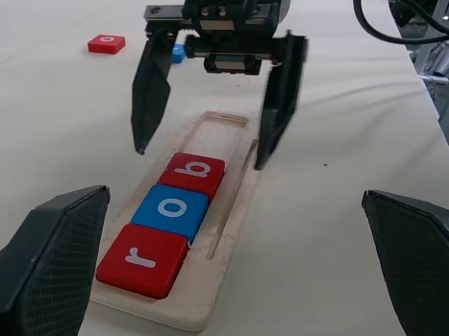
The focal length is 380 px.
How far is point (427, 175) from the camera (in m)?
0.26
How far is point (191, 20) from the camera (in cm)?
20.0
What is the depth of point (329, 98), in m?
0.35
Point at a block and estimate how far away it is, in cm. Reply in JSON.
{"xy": [143, 261], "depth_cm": 17.4}
